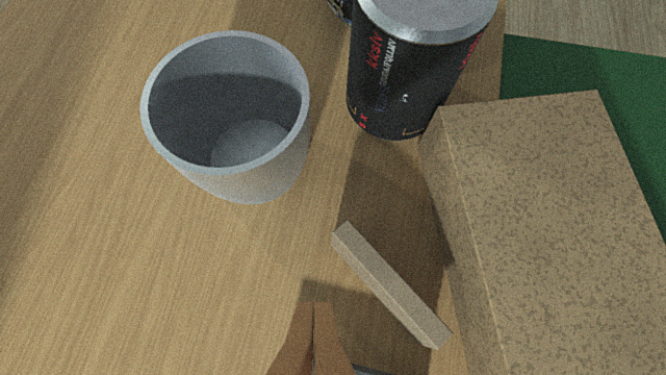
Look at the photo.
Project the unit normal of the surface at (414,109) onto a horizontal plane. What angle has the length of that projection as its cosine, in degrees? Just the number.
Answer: 0
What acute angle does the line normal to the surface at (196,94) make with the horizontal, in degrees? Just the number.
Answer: 4
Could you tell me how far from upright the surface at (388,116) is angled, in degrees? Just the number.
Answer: 0
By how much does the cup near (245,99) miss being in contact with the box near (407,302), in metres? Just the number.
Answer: 0.042
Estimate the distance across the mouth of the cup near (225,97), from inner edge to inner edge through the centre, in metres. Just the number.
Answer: 0.081
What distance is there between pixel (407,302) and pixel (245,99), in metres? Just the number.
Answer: 0.175
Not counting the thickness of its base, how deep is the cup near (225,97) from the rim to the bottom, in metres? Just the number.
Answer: 0.078
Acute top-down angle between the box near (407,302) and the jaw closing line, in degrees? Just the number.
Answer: 48
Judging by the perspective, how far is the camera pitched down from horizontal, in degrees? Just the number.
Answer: 70
